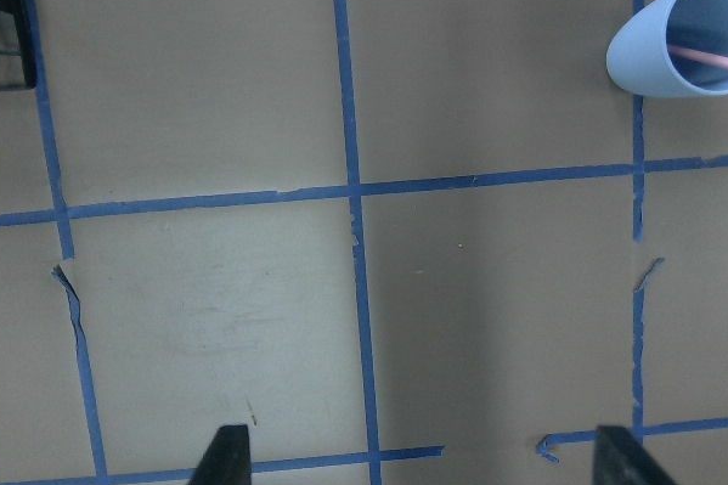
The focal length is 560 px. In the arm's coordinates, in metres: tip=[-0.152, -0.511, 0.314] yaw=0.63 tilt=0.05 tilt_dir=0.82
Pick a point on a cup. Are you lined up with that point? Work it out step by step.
Cup: pixel (709, 15)
Spot straight below the gripper: (373, 266)
Offset right in the picture: about 0.245 m
Offset up in the picture: about 0.184 m
Picture right, in the arm's axes = (cos(yaw), sin(yaw)) = (cos(0.63), sin(0.63)) = (0.808, 0.589)
Picture up, in the arm's axes = (-sin(yaw), cos(yaw)) = (-0.589, 0.808)
Move = offset right * picture right + offset up * picture up = 0.245 * (0.808, 0.589) + 0.184 * (-0.589, 0.808) = (0.090, 0.293) m
New position = tip + move = (-0.152, -0.511) + (0.090, 0.293) = (-0.062, -0.218) m
Length of the move = sqrt(0.090^2 + 0.293^2) = 0.307 m
Lined up (within 0.02 m)? 0.307 >= 0.02, so no
